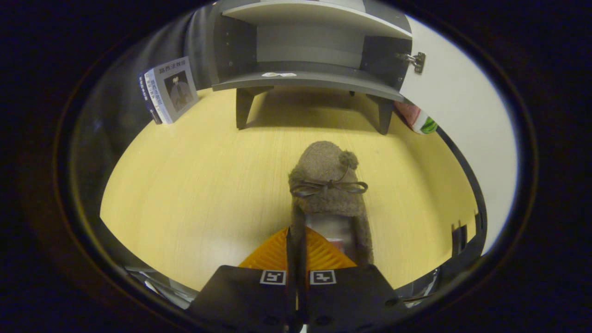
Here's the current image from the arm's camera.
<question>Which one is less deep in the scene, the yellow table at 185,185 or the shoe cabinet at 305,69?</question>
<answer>Pretty sure it's the yellow table.</answer>
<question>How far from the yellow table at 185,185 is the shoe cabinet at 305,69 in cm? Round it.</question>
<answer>The distance is about 34 cm.</answer>
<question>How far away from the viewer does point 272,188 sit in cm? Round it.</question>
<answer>About 21 cm.</answer>
